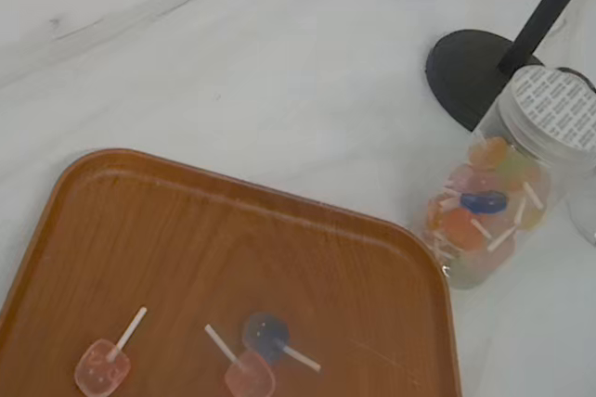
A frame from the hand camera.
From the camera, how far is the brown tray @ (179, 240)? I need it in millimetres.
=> Approximately 334 millimetres
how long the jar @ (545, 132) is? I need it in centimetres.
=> Approximately 11.7 centimetres
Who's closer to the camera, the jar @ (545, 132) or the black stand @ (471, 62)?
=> The jar
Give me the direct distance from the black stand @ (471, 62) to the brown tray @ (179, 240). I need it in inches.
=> Approximately 10.8 inches
